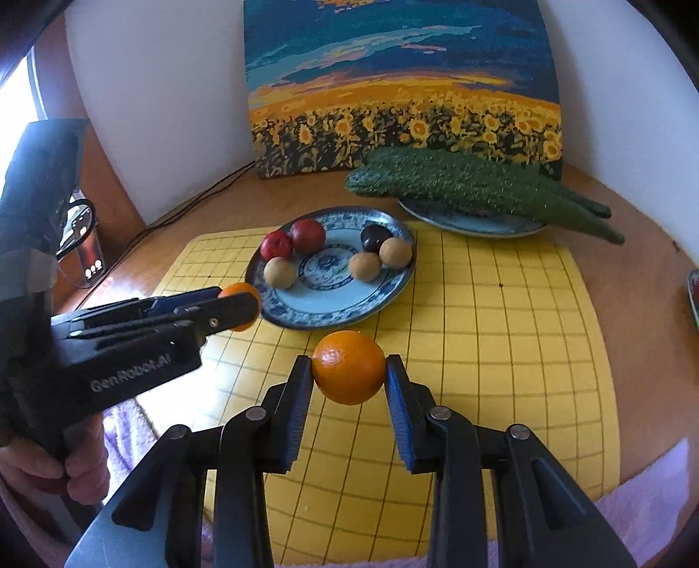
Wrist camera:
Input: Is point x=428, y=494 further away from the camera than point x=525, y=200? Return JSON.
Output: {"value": false}
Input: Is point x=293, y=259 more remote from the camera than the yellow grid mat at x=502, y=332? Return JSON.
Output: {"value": true}
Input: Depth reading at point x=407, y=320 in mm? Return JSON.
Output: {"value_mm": 186}
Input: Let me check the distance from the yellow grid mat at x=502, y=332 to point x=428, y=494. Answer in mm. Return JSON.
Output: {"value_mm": 116}
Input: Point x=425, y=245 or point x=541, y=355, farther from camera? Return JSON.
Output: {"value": "point x=425, y=245"}
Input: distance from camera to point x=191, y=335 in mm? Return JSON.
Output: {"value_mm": 85}
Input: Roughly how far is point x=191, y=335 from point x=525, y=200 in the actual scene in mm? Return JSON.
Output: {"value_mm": 245}
